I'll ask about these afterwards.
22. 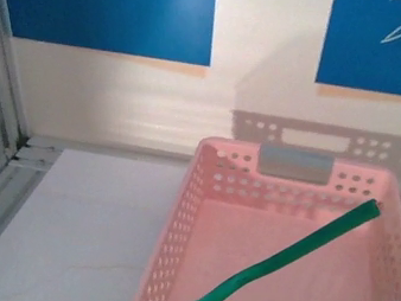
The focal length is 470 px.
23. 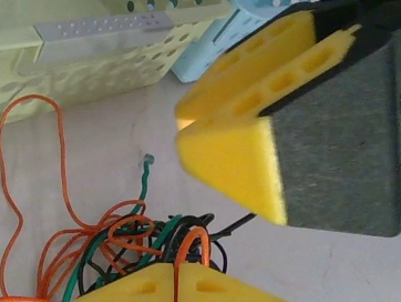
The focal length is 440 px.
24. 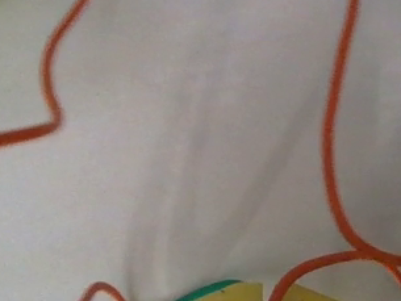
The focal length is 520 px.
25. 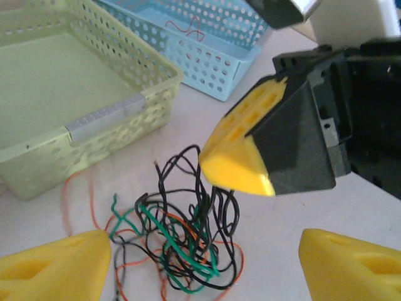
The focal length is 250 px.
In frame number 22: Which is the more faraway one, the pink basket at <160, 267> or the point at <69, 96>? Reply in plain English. My answer is the point at <69, 96>.
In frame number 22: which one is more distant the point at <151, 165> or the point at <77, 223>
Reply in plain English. Farther: the point at <151, 165>
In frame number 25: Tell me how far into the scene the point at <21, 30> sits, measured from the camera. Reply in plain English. Around 37.1 centimetres.
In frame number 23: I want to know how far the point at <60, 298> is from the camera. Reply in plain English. Around 19.8 centimetres.
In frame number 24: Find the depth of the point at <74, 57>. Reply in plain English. About 11.3 centimetres.
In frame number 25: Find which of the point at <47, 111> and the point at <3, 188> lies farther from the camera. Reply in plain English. The point at <47, 111> is further.
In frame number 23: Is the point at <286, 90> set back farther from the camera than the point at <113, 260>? No.
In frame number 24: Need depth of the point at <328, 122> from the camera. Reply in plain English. About 10.4 centimetres.
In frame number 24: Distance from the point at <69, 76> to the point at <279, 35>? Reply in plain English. Roughly 4.6 centimetres in a straight line.
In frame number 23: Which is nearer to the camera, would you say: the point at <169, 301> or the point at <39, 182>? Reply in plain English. Closer: the point at <169, 301>
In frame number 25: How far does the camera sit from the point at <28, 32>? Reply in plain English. Somewhere near 38.1 centimetres.
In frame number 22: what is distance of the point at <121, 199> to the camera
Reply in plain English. 54.1 centimetres, roughly.
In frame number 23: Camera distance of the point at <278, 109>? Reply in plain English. I'd say 11.1 centimetres.
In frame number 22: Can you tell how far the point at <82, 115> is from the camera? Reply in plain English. Close to 63.0 centimetres.
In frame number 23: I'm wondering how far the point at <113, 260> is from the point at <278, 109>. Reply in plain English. Somewhere around 13.6 centimetres.
